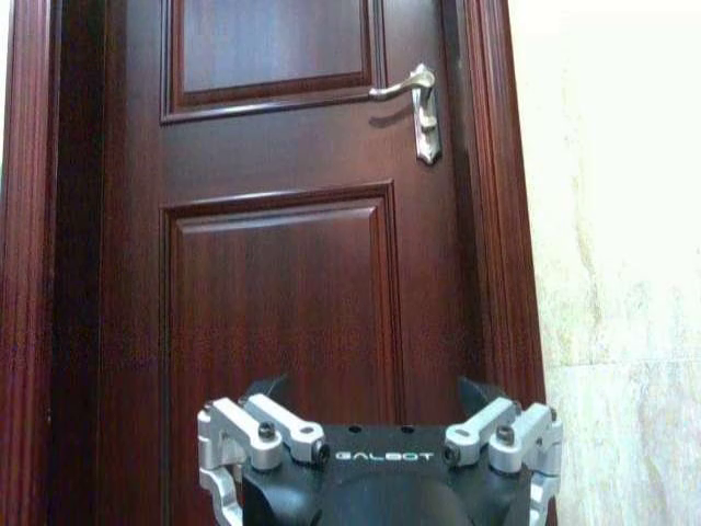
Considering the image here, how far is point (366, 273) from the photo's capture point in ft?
2.163

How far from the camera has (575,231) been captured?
54.0 cm

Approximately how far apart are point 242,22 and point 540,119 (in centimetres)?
58.4

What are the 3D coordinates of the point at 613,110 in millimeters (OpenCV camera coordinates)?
(408, -187, 556)

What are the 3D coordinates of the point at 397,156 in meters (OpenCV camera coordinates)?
(0.079, -0.159, 0.675)

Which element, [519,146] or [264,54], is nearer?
[519,146]

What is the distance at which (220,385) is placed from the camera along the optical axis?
65.8 centimetres

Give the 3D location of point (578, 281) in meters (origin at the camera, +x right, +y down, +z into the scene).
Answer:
(0.337, 0.015, 0.533)

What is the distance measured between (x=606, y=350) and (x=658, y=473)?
142 mm

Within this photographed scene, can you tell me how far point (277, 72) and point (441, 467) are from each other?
2.300 feet

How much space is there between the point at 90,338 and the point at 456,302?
0.671 meters

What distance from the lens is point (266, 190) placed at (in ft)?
2.240

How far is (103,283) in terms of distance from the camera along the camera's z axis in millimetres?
680

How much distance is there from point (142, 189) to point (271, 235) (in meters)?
0.268

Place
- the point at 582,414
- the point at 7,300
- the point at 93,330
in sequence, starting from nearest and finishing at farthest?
the point at 582,414 < the point at 7,300 < the point at 93,330

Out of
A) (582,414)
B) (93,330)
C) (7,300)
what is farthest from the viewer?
(93,330)

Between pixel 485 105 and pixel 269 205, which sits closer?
pixel 485 105

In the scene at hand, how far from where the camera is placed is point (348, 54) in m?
0.702

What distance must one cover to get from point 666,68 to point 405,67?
16.47 inches

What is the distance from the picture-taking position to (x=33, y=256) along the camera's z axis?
57.4 cm

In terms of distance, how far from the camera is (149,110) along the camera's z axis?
0.713 metres

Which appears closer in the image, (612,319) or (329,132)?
(612,319)

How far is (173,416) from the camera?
2.155ft
